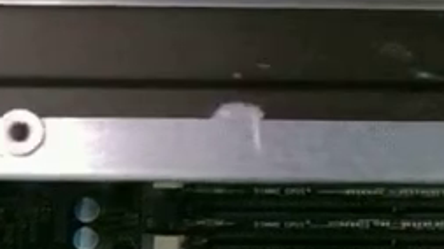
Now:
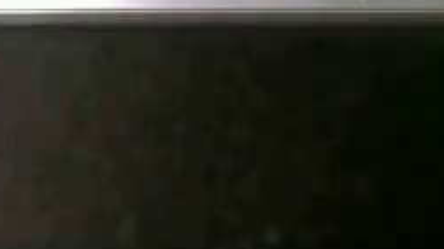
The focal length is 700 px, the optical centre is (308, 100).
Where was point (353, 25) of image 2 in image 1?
out of view
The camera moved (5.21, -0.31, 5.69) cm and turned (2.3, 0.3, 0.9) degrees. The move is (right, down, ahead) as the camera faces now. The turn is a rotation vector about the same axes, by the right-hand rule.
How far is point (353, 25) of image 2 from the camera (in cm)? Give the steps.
Match in image 1: out of view, so can't triangulate
Estimated depth ~ 21.3 cm
